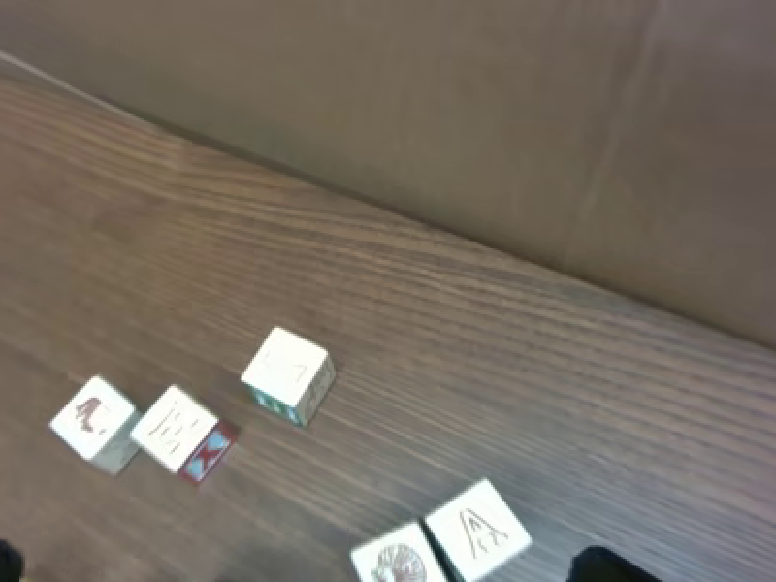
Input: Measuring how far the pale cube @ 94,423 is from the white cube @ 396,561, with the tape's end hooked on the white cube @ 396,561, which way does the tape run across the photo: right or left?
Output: left
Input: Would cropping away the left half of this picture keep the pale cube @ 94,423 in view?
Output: no
